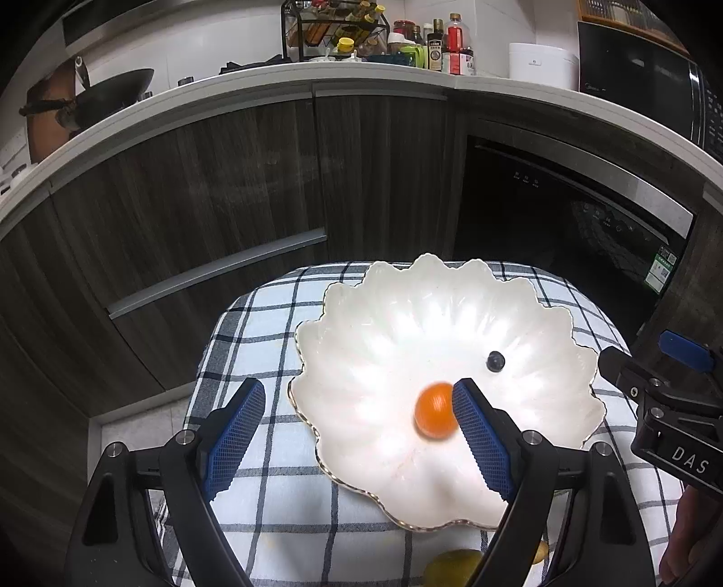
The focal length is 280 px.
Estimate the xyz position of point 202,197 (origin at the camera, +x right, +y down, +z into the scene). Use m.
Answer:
(-0.313, -0.220, 0.463)

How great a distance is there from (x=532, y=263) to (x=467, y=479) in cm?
58.9

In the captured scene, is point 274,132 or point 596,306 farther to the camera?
point 274,132

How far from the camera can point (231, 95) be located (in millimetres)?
359

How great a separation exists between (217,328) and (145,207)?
1.115 feet

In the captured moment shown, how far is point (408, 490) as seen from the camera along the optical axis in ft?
0.57

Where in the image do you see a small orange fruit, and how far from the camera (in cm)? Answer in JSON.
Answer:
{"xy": [434, 416], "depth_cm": 20.7}

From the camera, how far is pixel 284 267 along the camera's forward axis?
0.65 meters

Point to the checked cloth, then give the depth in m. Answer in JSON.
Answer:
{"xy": [253, 334], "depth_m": 0.323}

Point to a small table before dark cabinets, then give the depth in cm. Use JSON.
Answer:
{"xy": [279, 361], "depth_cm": 29.4}

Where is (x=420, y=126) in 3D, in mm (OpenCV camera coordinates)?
(155, -455, 577)

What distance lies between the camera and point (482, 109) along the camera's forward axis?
1.692 ft

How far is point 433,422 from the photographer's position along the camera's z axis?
8.14 inches

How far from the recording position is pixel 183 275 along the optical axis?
1.760 ft

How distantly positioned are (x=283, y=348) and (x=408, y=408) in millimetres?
154

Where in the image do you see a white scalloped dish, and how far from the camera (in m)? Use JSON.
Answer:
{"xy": [389, 316], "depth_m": 0.309}

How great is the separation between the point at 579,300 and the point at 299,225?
58.7 cm

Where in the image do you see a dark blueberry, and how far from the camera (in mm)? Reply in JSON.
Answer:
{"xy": [495, 361], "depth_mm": 264}

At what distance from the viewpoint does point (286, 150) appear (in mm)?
488

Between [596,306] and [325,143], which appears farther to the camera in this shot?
[325,143]

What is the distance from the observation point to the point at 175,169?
1.302 ft
